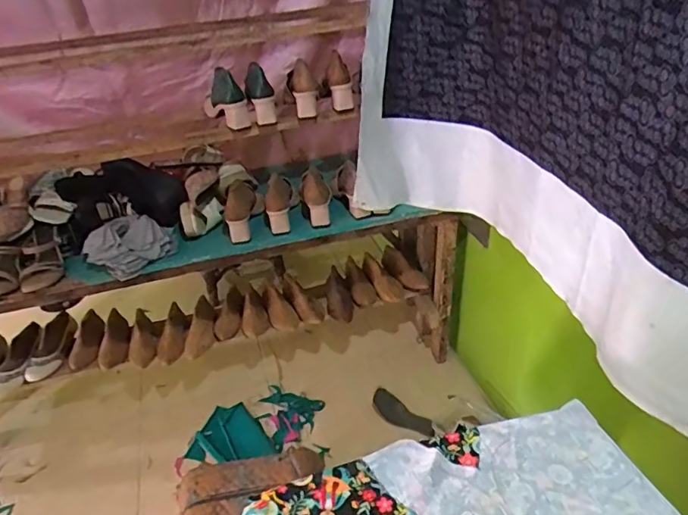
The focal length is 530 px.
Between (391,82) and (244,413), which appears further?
(244,413)

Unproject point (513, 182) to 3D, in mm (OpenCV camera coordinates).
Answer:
(378, -167, 1189)

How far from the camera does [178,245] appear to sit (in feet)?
4.124

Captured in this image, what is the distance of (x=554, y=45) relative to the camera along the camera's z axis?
935 millimetres

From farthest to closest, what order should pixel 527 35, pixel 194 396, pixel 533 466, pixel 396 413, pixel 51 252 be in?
1. pixel 194 396
2. pixel 396 413
3. pixel 51 252
4. pixel 527 35
5. pixel 533 466

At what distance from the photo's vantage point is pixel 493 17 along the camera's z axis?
1.094m

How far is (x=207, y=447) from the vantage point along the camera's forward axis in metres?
1.517

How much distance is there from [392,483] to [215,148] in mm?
964

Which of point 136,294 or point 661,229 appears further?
point 136,294

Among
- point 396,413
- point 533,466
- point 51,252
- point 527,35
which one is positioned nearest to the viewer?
point 533,466

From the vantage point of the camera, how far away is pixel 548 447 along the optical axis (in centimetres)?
67.6

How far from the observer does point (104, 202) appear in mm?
1294

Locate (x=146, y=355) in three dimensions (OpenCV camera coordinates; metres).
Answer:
(-0.584, 0.290, 1.574)

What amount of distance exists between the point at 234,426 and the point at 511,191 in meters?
1.015

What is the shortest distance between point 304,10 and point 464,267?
2.589 ft

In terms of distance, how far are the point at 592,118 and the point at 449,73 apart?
432 mm

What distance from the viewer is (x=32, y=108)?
1.361m

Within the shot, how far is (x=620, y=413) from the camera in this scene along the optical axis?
1.001 m

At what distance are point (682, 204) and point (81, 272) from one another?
3.833 feet

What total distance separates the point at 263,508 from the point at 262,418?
98.0 centimetres

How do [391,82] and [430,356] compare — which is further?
[430,356]

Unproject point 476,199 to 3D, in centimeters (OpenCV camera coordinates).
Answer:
(31.7, -13.9, 127.6)

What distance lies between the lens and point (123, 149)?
125.8cm
